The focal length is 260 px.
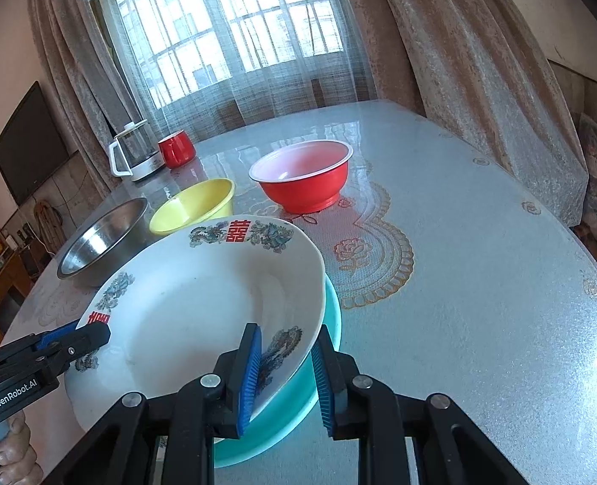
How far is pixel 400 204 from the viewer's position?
26.3 centimetres

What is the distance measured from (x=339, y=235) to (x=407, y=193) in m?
0.10

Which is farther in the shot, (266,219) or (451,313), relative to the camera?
(266,219)

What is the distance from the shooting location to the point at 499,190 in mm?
245

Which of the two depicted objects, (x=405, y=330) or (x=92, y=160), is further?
(x=92, y=160)

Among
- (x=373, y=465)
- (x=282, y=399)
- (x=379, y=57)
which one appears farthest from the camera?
(x=379, y=57)

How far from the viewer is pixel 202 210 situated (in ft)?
1.11

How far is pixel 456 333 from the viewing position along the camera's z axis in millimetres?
141

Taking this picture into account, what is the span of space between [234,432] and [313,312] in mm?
69

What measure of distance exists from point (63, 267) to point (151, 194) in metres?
0.30

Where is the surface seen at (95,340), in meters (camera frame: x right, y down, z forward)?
(-0.142, 0.067, 0.133)

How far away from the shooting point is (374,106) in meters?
0.65

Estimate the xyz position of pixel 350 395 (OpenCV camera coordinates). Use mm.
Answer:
(17, 48, 71)

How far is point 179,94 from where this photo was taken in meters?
0.99

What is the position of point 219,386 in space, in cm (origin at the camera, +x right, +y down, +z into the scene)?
(-2.5, 4.5, 7.1)

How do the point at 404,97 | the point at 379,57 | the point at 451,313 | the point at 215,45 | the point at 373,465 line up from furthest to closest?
1. the point at 215,45
2. the point at 404,97
3. the point at 379,57
4. the point at 451,313
5. the point at 373,465

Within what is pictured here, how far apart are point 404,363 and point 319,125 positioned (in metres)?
0.56

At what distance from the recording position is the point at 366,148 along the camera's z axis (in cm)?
40.5

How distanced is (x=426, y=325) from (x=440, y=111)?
820 millimetres

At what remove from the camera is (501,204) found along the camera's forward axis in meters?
0.22

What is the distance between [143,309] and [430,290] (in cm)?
22.9

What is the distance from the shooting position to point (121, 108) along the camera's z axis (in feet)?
2.84

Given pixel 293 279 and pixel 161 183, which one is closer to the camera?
pixel 293 279
